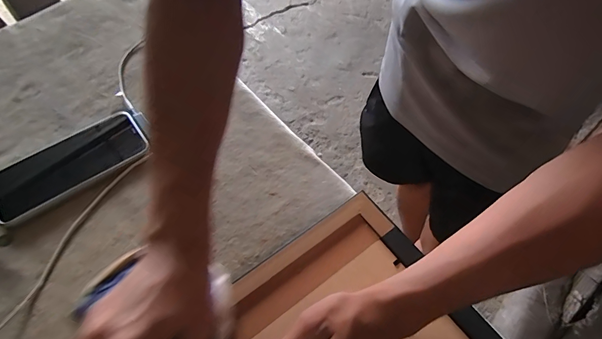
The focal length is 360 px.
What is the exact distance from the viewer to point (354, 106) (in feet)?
4.793

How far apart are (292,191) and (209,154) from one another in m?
0.110

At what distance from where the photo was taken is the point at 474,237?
243 millimetres

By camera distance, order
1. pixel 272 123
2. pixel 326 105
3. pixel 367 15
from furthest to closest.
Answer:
1. pixel 367 15
2. pixel 326 105
3. pixel 272 123

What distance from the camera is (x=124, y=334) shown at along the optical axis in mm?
238

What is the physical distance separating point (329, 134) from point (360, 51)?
1.542 ft

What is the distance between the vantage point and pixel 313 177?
39.1 cm

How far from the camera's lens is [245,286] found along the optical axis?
12.63 inches

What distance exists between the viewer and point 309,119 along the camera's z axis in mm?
1466

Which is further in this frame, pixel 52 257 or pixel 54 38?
pixel 54 38

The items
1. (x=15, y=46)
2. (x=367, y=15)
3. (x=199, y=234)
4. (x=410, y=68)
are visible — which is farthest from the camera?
(x=367, y=15)

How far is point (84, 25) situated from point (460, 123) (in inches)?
21.34

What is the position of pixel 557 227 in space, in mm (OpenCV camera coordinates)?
(162, 36, 211)

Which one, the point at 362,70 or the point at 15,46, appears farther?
the point at 362,70

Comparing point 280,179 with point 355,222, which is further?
point 280,179

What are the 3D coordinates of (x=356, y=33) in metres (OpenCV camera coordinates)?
(0.264, -0.626, 1.686)

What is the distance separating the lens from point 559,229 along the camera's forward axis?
21.0cm

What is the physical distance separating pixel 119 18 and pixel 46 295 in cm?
39.6

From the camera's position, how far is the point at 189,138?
0.941 feet

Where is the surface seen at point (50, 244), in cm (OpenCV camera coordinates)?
(-24.8, 7.6, 38.5)

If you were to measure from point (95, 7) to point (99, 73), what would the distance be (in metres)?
0.134

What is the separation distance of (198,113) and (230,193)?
0.392 feet

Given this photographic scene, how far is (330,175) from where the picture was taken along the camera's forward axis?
392 mm
